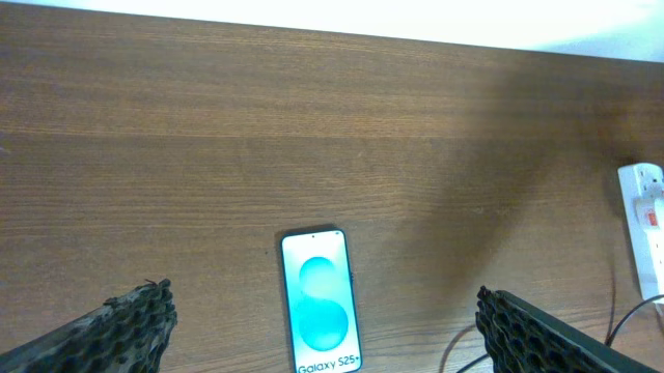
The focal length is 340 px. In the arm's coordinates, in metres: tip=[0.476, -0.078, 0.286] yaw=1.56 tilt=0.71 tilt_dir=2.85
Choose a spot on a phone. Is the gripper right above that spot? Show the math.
Phone: pixel (316, 265)
Where the gripper would land: (268, 272)
Error right in the picture: about 0.053 m
Error up in the picture: about 0.009 m
Picture right, in the arm's axes = (cos(yaw), sin(yaw)) = (cos(1.56), sin(1.56)) = (0.011, 1.000)
Picture up, in the arm's axes = (-sin(yaw), cos(yaw)) = (-1.000, 0.011)
Move = error right * picture right + error up * picture up = 0.053 * (0.011, 1.000) + 0.009 * (-1.000, 0.011) = (-0.008, 0.053) m
New position = tip + move = (0.476, -0.078) + (-0.008, 0.053) = (0.468, -0.025) m
Distance to move = sqrt((-0.008)^2 + 0.053^2) = 0.054 m
Lined up (within 0.02 m)? 0.054 >= 0.02, so no
